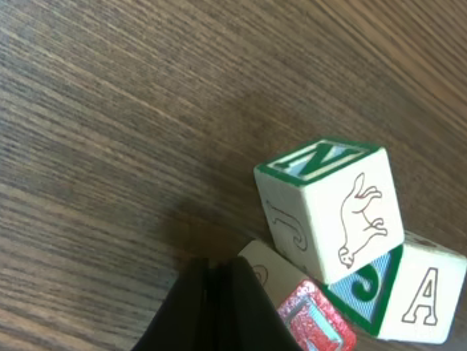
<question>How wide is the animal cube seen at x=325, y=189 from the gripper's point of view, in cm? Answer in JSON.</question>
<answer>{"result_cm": 3.8}</answer>
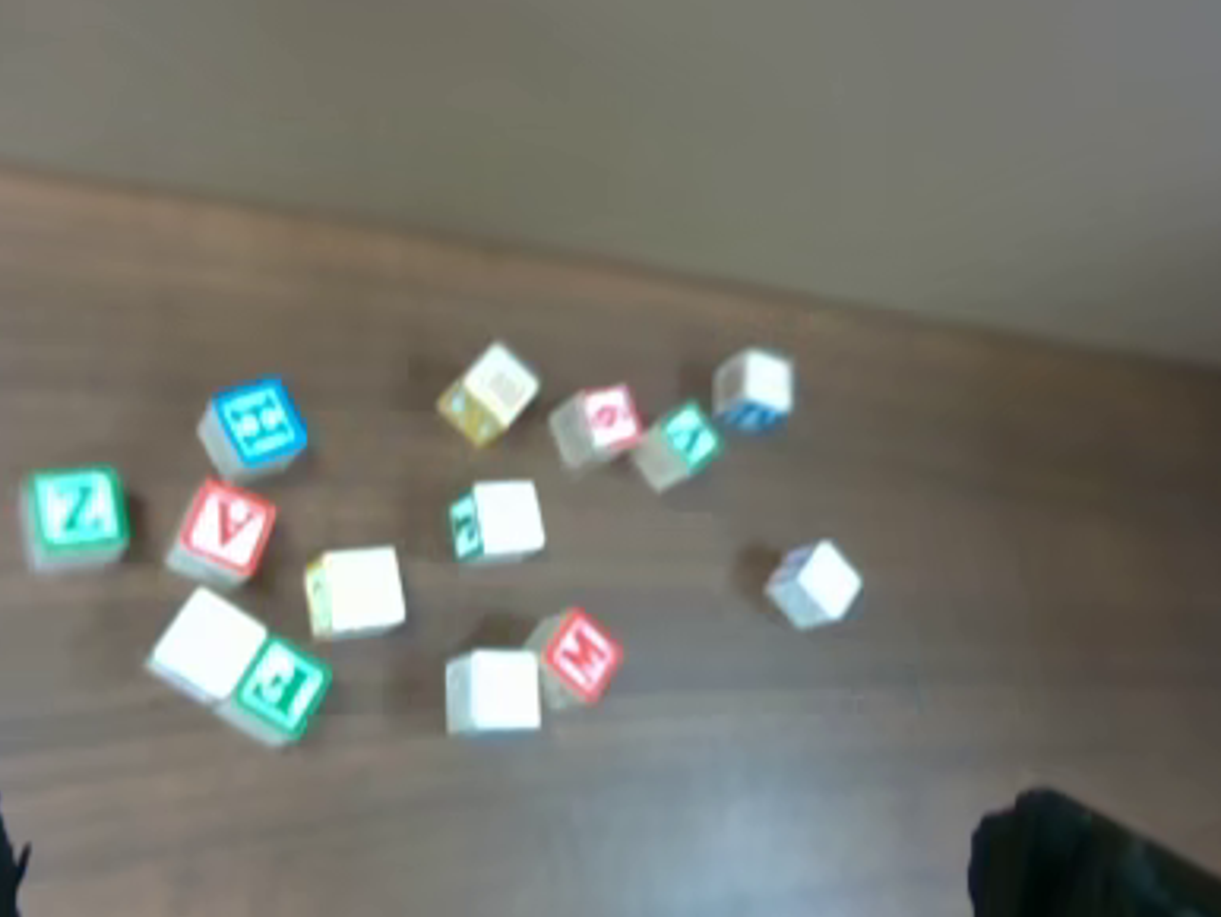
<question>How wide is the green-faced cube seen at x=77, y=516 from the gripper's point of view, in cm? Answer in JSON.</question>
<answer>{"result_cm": 3.6}</answer>
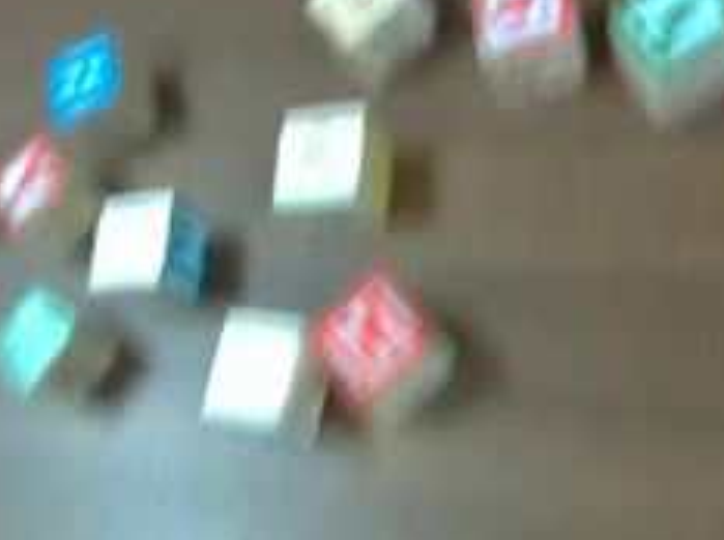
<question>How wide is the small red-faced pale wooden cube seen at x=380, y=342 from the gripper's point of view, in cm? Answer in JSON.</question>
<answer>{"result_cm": 3.7}</answer>
